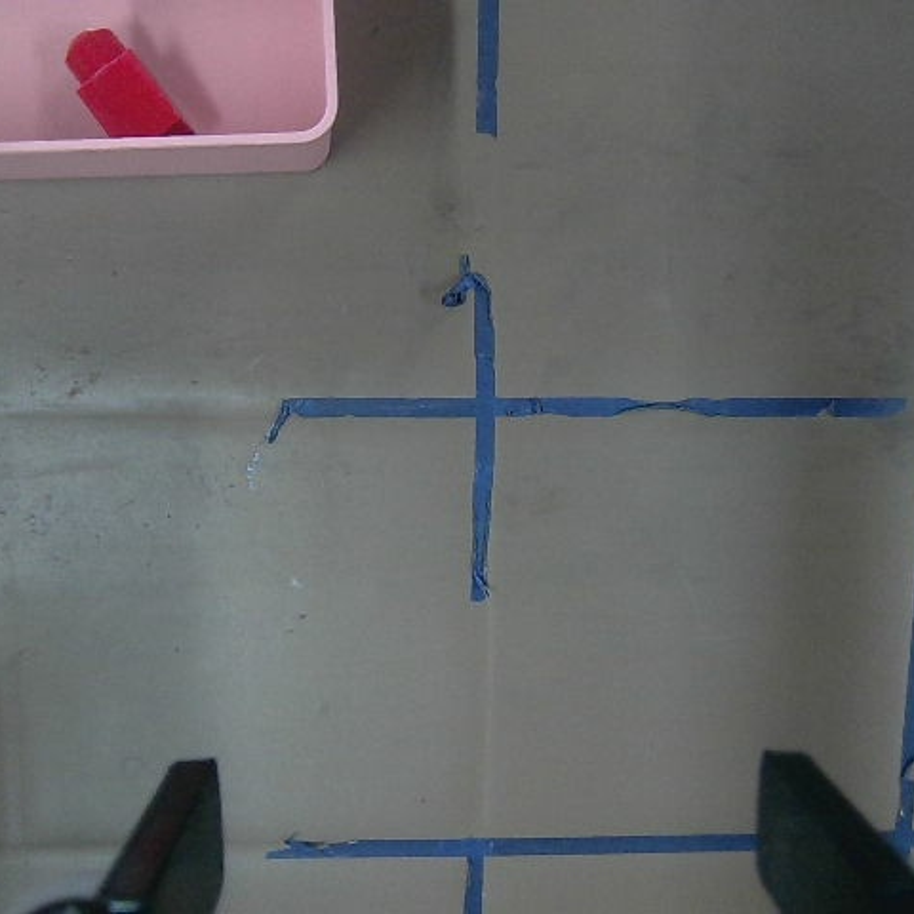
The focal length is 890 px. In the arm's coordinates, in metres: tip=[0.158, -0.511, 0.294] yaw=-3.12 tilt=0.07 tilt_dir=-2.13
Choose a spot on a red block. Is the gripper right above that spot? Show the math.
Red block: pixel (120, 90)
Going straight down, the gripper lands at: (422, 537)
Offset right in the picture ~ -0.133 m
Offset up in the picture ~ 0.212 m
Picture right, in the arm's axes = (cos(yaw), sin(yaw)) = (cos(-3.12), sin(-3.12)) = (-1.000, -0.022)
Picture up, in the arm's axes = (-sin(yaw), cos(yaw)) = (0.022, -1.000)
Move = offset right * picture right + offset up * picture up = -0.133 * (-1.000, -0.022) + 0.212 * (0.022, -1.000) = (0.138, -0.209) m
Target = tip + move = (0.158, -0.511) + (0.138, -0.209) = (0.296, -0.720) m
Distance to move = sqrt(0.138**2 + (-0.209)**2) = 0.250 m
Lined up (within 0.02 m)? 0.250 >= 0.02, so no
